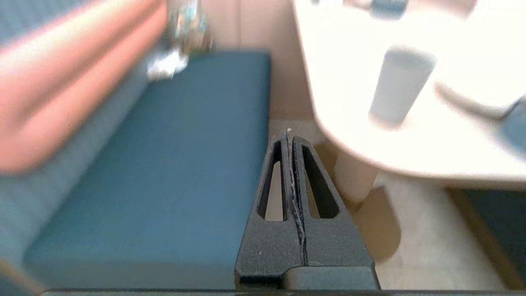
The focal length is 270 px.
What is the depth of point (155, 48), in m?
1.216
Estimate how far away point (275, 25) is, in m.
1.429
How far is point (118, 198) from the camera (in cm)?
66.0
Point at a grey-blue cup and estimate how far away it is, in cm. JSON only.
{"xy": [399, 78], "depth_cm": 39.4}
